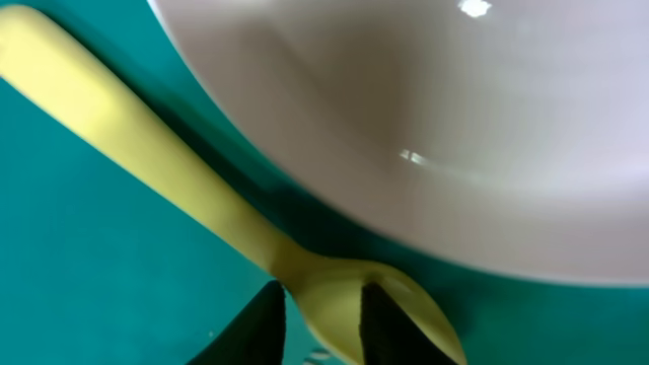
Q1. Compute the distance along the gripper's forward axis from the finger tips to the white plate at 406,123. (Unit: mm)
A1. About 9 mm.

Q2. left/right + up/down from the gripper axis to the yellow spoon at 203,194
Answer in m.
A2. Left 0.034 m, up 0.029 m.

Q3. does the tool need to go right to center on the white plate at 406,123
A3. Yes.

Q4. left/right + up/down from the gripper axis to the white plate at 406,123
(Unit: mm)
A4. Right 21 mm, up 50 mm.

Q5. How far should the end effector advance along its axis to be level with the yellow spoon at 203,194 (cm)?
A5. About 1.2 cm.

